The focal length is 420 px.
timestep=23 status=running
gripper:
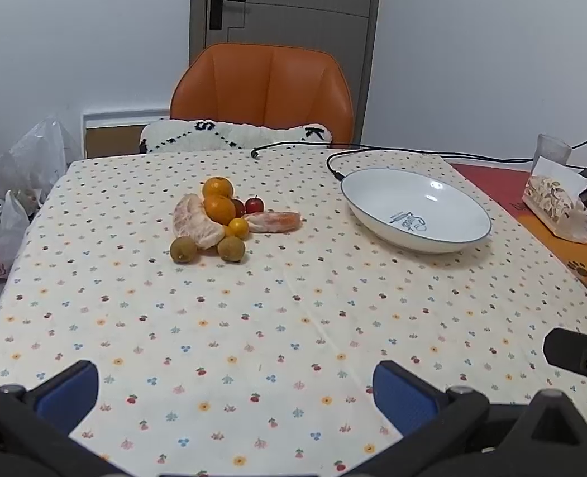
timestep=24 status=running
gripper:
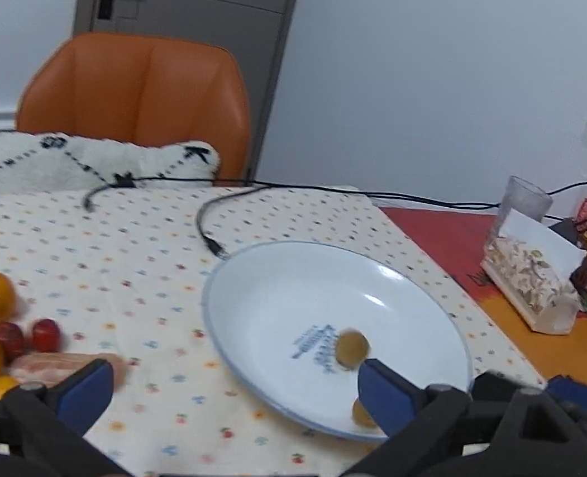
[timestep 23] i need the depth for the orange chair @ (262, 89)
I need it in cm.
Around 107.3 centimeters.
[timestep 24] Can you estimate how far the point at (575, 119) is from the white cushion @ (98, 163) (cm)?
They're about 96.9 centimeters apart.
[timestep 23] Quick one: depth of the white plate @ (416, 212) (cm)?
Estimated at 56.6 centimeters.
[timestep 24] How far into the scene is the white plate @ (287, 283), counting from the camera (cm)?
The camera is 35.1 centimeters from the white plate @ (287, 283).
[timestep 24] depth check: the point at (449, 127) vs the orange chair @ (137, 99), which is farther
The point at (449, 127) is farther.
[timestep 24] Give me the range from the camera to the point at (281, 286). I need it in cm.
Roughly 34.6 centimeters from the viewpoint.
